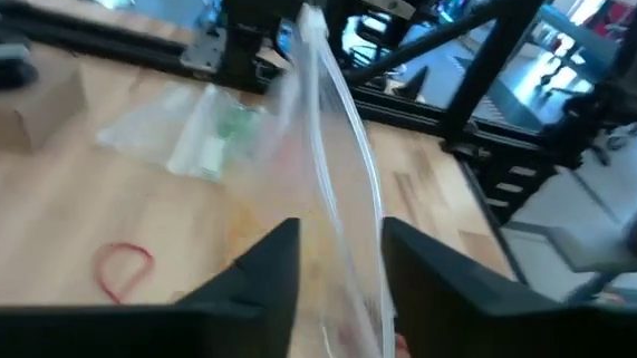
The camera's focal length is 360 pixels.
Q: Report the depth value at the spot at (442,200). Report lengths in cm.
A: approximately 49.2 cm
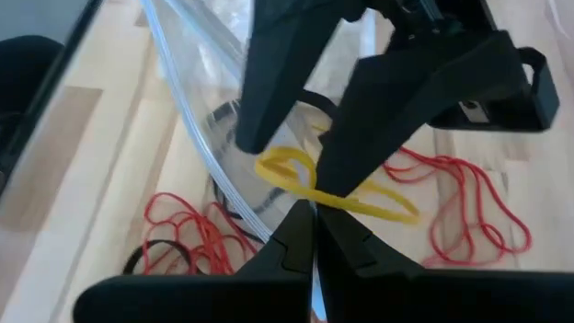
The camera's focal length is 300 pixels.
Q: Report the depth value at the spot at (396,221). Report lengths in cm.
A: approximately 24.9 cm
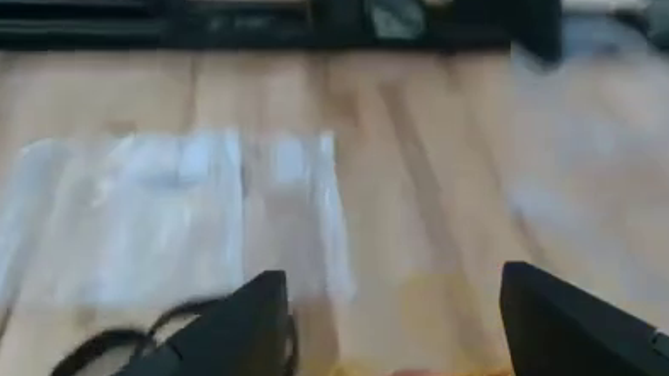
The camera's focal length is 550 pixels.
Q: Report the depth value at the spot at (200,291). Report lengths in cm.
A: approximately 32.1 cm
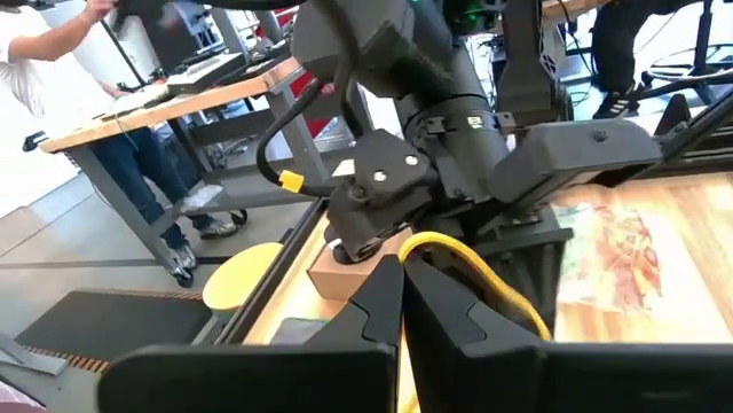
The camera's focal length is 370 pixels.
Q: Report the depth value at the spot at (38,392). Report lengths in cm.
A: approximately 182.1 cm
